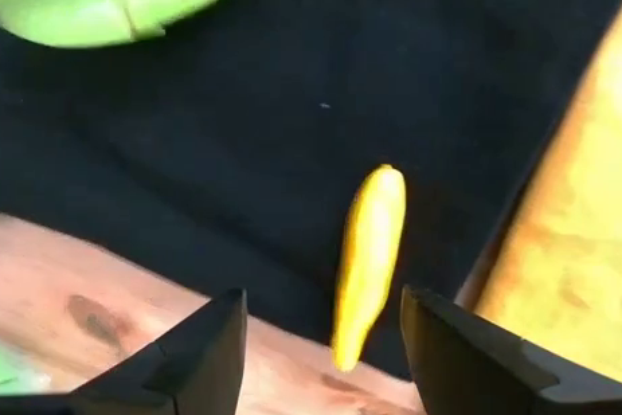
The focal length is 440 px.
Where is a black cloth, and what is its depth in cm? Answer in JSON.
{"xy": [187, 147], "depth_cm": 14.9}
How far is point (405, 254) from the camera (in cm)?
14.6
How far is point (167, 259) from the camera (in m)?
0.16
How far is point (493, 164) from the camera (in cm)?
13.6
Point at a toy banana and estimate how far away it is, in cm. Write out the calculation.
Position in the image: (378, 210)
Endpoints: (348, 370), (385, 165)
Size in the image = sqrt((385 - 348)^2 + (370 - 165)^2) = 208 px
Real size ≈ 6.7 cm
Distance = focal length * real size / size in the image = 440 * 6.7 / 208 = 14.2 cm
